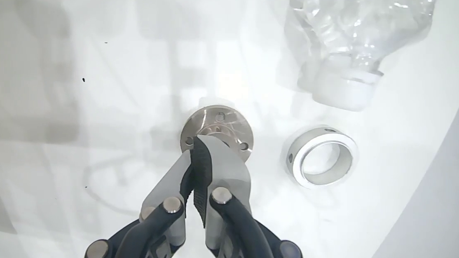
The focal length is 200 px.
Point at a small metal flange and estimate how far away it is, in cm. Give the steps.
Position in the image: (229, 127)
Edge pixels: (184, 125), (253, 136)
Size in the image = sqrt((253 - 184)^2 + (136 - 125)^2) = 70 px
Actual size: about 5.4 cm
Distance from the camera = focal length * actual size / size in the image = 200 * 5.4 / 70 = 15.4 cm
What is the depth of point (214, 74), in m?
0.143
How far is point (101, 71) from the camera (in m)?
0.147
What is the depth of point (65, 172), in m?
0.186
